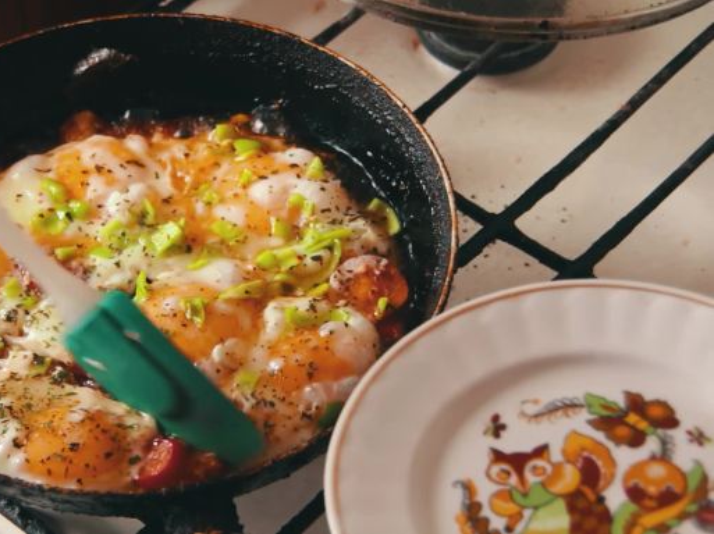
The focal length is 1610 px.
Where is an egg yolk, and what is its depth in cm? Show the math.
Pixel: (74, 448)
Edges: (27, 438), (127, 458)
Apparent size = sqrt((127 - 27)^2 + (458 - 438)^2) = 102 px
Physical size ≈ 4.1 cm
Distance from the camera = focal length * physical size / apparent size = 1610 * 4.1 / 102 = 64.7 cm
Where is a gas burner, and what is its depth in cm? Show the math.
Pixel: (478, 46)
Edges: (423, 46), (546, 56)
Apparent size = sqrt((546 - 423)^2 + (56 - 46)^2) = 123 px
Physical size ≈ 6.3 cm
Distance from the camera = focal length * physical size / apparent size = 1610 * 6.3 / 123 = 82.5 cm
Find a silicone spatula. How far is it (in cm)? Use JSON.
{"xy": [109, 330], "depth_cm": 56.5}
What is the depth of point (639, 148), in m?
0.787
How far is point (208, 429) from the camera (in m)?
0.617
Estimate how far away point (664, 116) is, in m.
0.801
